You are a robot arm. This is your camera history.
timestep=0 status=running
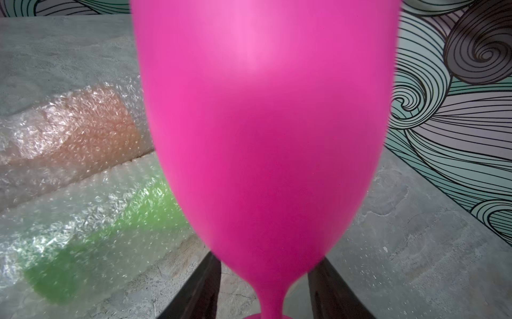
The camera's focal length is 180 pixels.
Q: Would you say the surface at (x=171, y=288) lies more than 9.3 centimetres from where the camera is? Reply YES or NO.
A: YES
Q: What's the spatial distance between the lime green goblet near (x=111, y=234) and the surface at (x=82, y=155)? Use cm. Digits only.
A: 10.4
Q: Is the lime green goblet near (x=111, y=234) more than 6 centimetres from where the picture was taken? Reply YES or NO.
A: YES
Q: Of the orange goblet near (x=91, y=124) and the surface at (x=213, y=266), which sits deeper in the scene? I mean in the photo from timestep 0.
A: orange goblet near (x=91, y=124)
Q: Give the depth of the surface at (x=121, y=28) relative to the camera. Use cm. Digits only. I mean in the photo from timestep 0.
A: 42.9
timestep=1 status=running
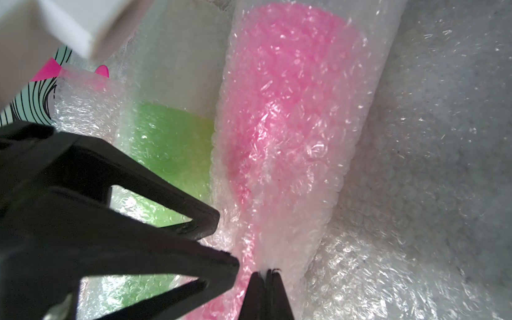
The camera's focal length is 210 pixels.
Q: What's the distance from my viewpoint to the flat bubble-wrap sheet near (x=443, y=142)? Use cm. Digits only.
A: 13.5
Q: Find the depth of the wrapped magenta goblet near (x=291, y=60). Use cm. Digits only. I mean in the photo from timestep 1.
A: 10.5
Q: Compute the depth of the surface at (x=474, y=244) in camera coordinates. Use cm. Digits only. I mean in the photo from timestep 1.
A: 12.1
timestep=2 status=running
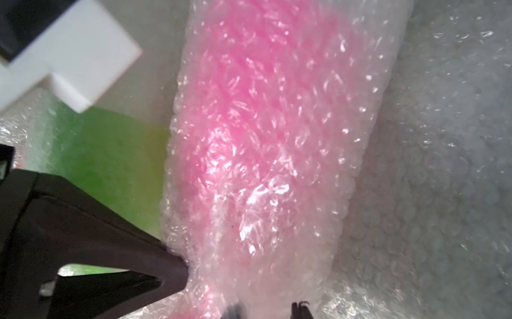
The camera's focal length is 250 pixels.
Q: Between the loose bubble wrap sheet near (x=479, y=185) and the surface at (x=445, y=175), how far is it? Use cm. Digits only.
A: 1.5
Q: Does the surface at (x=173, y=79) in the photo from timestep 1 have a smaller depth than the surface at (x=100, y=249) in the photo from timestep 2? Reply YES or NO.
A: NO
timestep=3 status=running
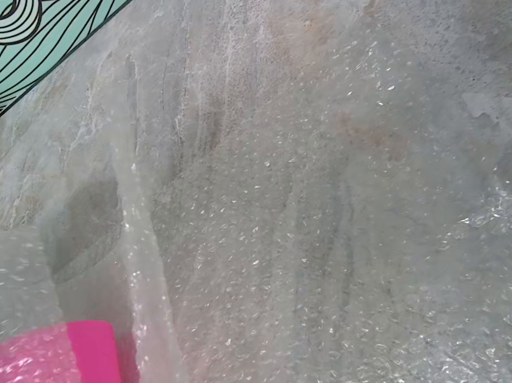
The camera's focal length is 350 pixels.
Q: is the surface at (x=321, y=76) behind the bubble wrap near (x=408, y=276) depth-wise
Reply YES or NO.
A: YES
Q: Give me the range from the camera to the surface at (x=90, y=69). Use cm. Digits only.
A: 41.3
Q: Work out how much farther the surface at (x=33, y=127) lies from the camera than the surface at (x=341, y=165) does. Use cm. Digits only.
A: 17.0
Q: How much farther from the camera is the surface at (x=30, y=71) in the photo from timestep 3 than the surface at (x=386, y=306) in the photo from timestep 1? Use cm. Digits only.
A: 34.1
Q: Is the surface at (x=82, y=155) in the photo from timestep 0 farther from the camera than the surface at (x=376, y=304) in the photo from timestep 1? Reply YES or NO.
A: YES
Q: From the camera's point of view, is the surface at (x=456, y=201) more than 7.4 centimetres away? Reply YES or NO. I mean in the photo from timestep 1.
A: YES
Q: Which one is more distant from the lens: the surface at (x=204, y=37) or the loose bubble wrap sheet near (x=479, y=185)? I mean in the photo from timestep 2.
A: loose bubble wrap sheet near (x=479, y=185)
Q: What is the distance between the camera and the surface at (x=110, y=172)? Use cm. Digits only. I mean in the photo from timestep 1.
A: 10.5
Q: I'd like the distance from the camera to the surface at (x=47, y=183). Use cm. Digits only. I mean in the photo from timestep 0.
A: 18.0
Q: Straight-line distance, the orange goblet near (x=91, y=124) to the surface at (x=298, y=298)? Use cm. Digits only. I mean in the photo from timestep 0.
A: 31.1
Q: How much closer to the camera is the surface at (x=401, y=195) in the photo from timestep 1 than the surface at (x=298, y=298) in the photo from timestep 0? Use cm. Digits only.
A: 8.5
